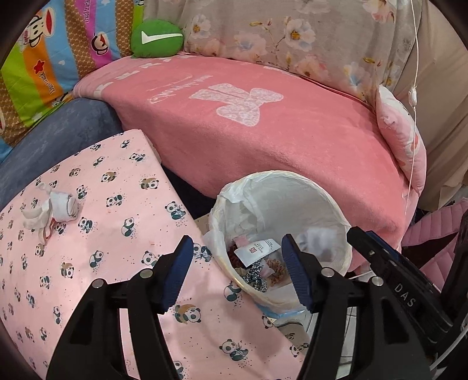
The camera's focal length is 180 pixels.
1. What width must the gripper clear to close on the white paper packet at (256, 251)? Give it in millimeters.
47 mm
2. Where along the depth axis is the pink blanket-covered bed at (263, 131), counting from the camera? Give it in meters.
0.374 m
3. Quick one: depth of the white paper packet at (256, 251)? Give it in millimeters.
429 mm
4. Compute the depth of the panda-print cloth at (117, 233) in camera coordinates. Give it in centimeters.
23.0 cm
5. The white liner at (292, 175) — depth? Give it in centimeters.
34.2 cm
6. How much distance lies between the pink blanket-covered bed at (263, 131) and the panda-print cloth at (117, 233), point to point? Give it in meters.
0.345 m
